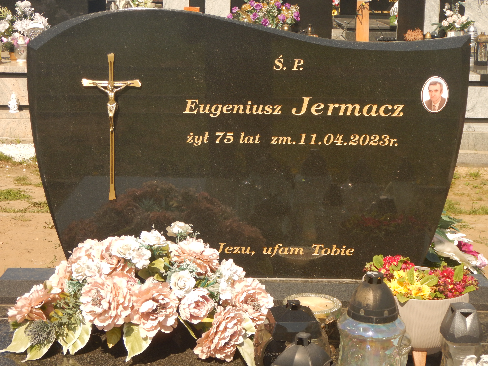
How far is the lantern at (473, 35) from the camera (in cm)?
720.0
